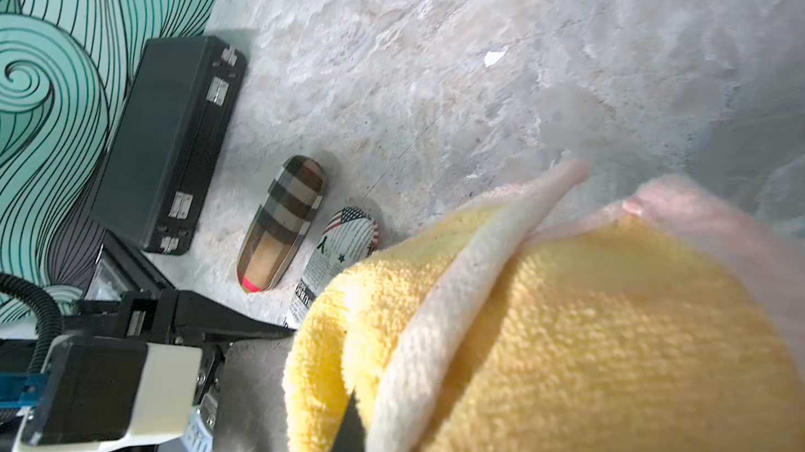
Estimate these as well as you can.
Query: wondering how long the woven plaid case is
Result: 162 millimeters
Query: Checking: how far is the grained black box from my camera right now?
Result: 524 millimeters
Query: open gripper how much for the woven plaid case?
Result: 60 millimeters
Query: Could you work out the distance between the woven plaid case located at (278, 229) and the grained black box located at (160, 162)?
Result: 239 millimeters
